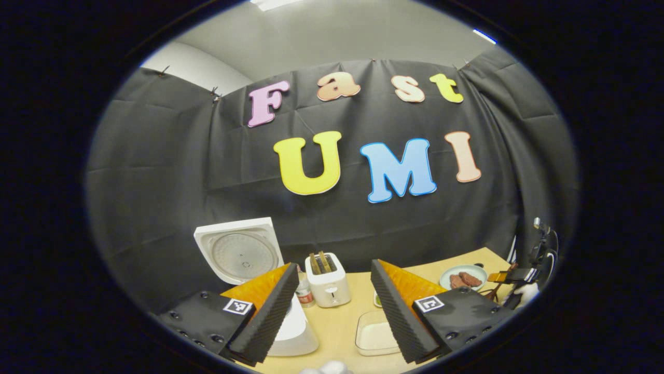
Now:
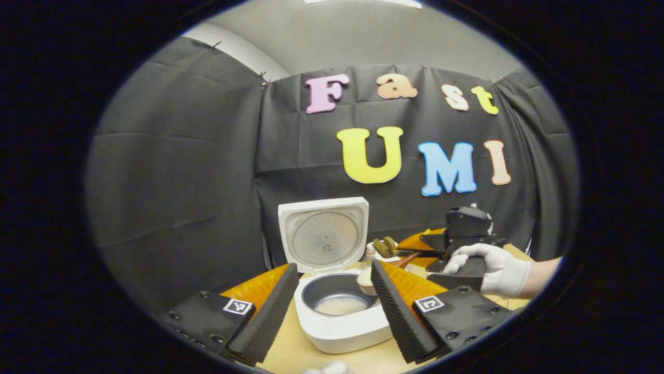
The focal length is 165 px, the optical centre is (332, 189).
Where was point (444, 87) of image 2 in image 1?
[394, 79]
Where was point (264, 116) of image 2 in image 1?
[213, 134]
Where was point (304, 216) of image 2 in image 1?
[215, 237]
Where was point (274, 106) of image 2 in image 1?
[221, 123]
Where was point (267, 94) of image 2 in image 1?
[217, 110]
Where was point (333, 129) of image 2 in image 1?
[272, 141]
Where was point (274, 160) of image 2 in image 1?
[221, 177]
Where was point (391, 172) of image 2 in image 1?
[330, 180]
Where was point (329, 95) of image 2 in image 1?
[269, 106]
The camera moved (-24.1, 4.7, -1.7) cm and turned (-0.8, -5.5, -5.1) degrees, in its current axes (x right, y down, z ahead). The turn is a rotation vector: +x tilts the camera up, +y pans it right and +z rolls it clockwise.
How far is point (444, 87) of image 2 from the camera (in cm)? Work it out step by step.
Match in image 1: (394, 79)
Lens distortion: too large to triangulate
Depth by eye ≈ 73.9 cm
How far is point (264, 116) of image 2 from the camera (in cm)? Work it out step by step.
Match in image 1: (213, 134)
Lens distortion: too large to triangulate
Depth by eye ≈ 98.4 cm
